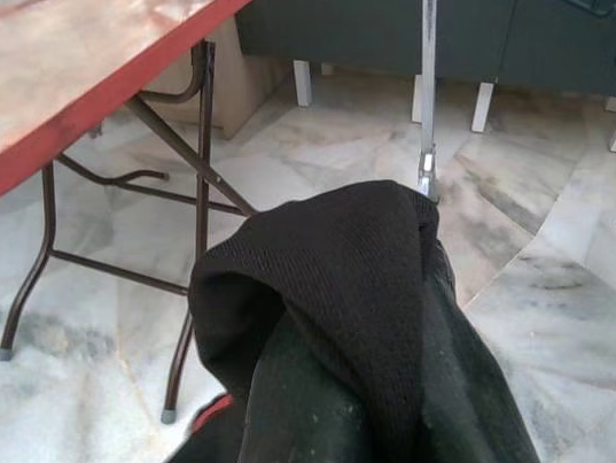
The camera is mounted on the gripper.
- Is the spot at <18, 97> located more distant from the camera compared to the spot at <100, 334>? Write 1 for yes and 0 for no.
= 0
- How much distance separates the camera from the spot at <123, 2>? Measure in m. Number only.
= 0.340
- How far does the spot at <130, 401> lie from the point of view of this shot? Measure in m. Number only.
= 0.934
